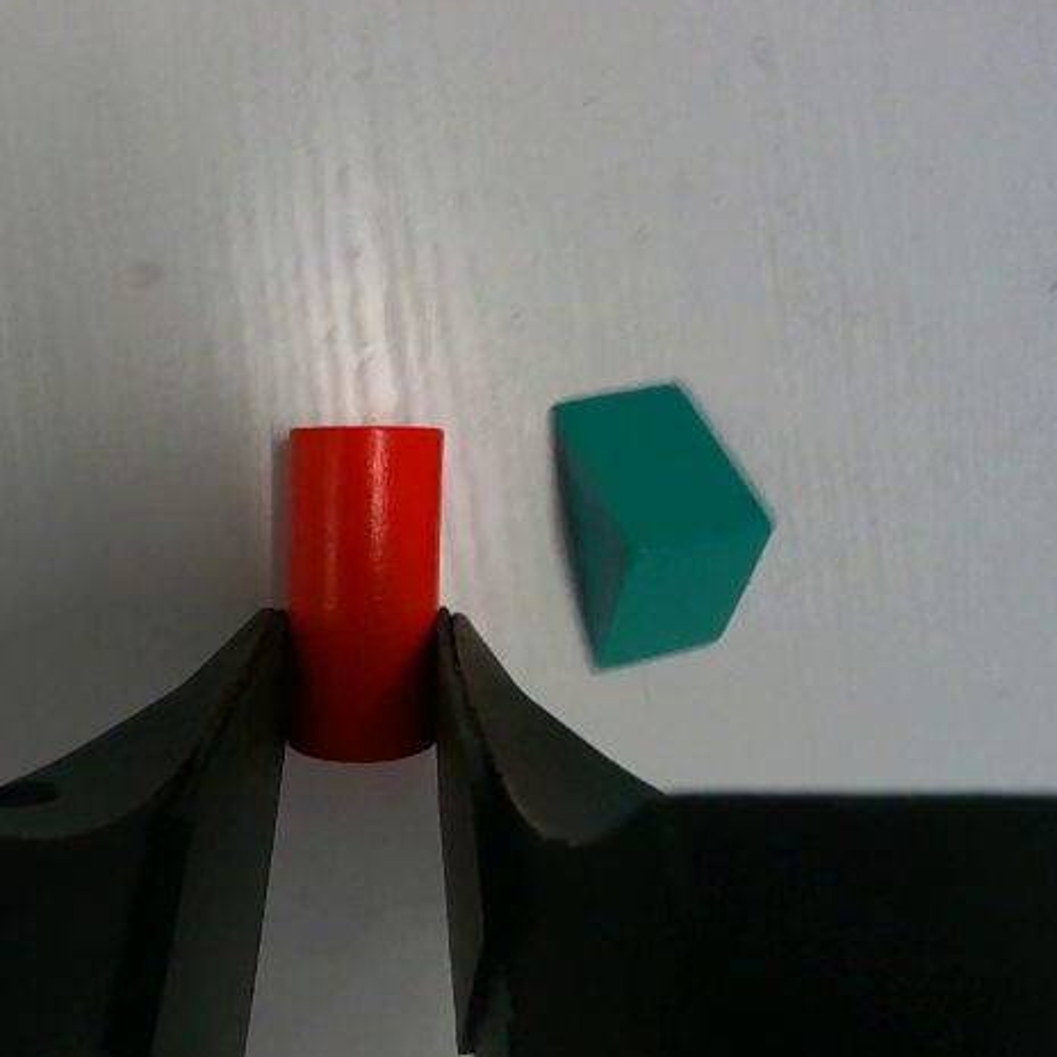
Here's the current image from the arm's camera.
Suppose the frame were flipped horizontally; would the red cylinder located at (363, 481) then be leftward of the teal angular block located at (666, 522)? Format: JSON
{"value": "no"}
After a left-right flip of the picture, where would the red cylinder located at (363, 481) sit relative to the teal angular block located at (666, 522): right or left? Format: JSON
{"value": "right"}
